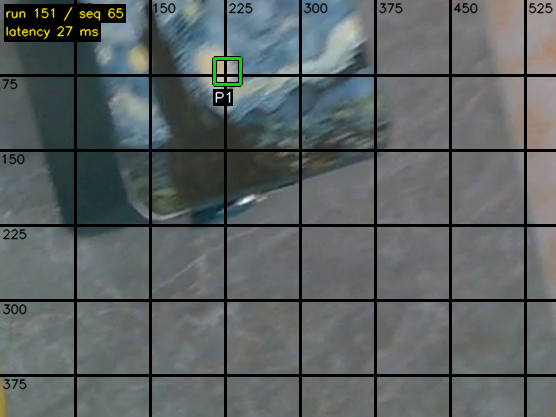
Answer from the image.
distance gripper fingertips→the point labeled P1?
23.5 cm

